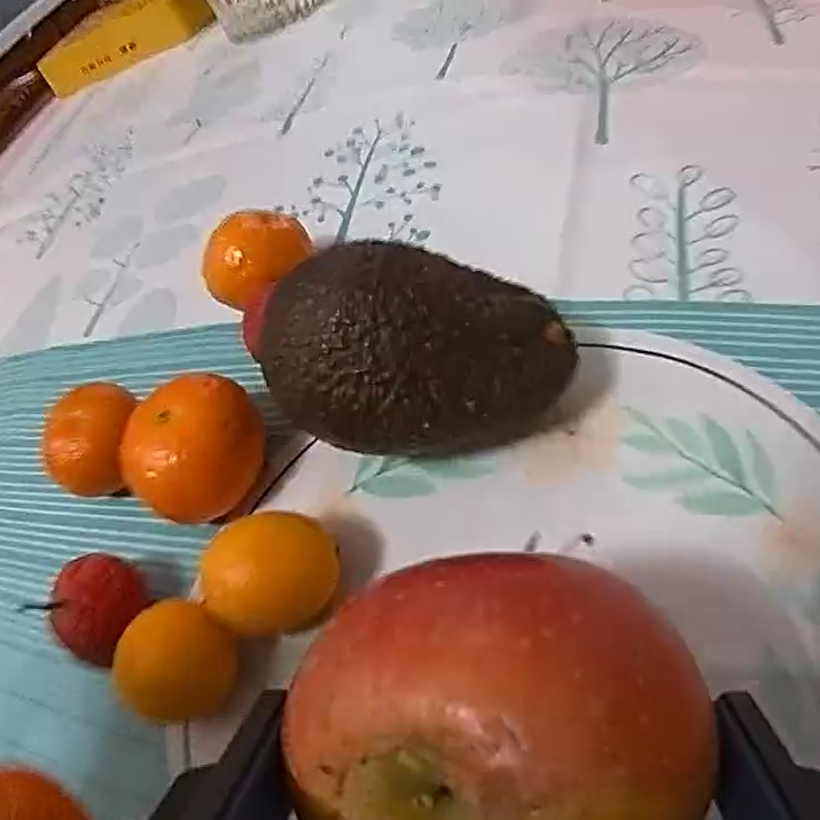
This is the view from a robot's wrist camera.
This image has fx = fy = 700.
true width of the dark avocado at (390,349)	2 in.
the red apple at (98,593) camera distance	7 in.
the orange at (193,447) camera depth	7 in.
